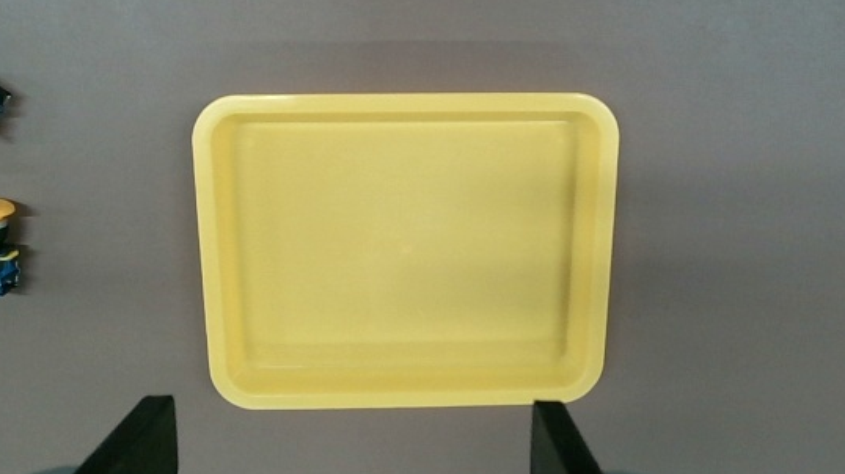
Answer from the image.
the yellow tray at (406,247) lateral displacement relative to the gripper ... 1.8 cm right.
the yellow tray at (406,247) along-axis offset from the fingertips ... 35.1 cm.
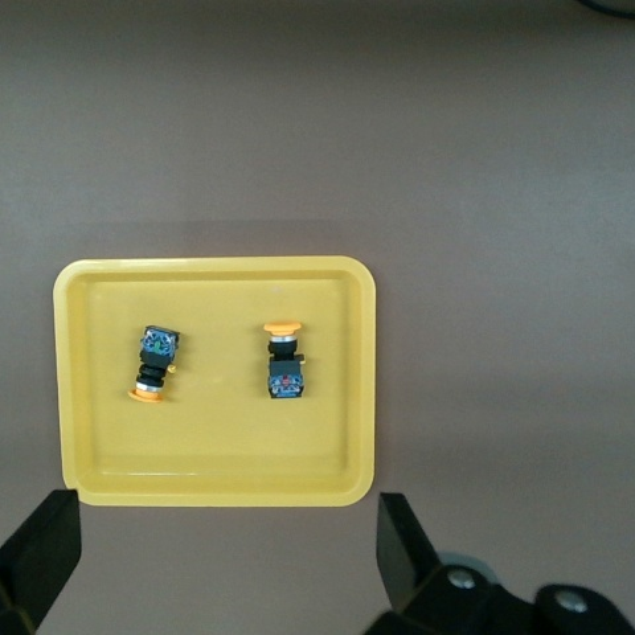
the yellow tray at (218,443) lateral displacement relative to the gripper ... 4.0 cm left.
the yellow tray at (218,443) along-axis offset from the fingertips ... 39.1 cm.
